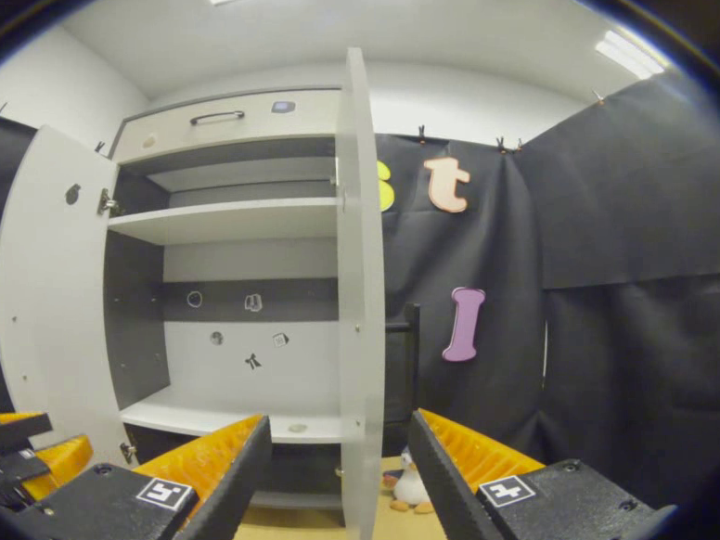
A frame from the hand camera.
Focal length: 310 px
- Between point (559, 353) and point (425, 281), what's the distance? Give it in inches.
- Around 25.6 in, point to point.
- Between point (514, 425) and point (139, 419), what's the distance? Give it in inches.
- Around 52.3 in, point to point.
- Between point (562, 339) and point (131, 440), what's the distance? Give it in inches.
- Around 55.3 in, point to point.
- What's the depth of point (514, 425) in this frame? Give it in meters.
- That's 0.988 m.
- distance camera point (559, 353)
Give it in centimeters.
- 94.3 cm.
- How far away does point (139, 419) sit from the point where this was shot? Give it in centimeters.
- Maybe 39.8 cm.
